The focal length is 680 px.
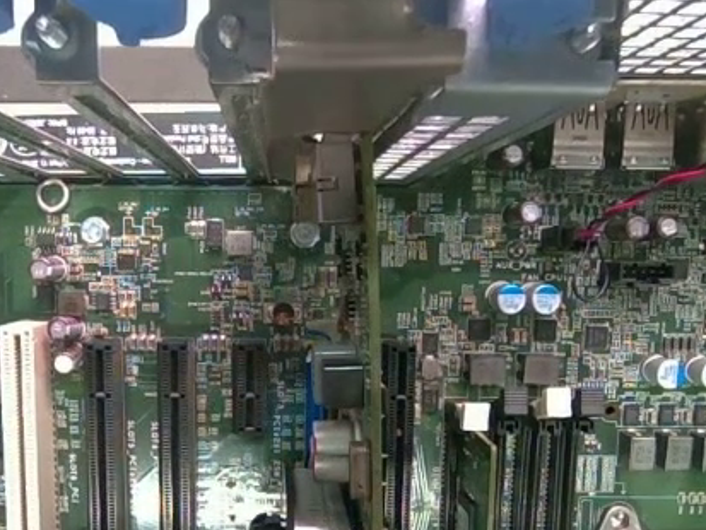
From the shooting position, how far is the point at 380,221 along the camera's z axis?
190 mm

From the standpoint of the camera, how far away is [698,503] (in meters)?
0.201

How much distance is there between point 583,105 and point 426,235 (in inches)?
4.08

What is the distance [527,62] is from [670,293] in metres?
0.140

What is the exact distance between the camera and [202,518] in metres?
0.185

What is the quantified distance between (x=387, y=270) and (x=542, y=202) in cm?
4.7

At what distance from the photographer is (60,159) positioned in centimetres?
15.1

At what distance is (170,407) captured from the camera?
0.183 metres

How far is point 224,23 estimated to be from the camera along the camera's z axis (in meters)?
0.078

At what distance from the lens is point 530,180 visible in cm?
19.4

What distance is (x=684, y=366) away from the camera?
0.198m

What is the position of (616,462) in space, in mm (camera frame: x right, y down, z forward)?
(76, 57, 199)

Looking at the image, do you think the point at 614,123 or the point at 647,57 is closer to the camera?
the point at 647,57

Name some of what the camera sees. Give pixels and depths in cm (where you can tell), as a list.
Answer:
- gpu (366,323)
- motherboard (176,270): 18.4 cm

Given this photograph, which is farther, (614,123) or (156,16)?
(614,123)

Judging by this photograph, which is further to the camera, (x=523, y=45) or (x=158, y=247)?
(x=158, y=247)

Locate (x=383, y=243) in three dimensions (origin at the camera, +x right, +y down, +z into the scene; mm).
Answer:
(8, -6, 191)

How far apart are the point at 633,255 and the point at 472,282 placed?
0.045m
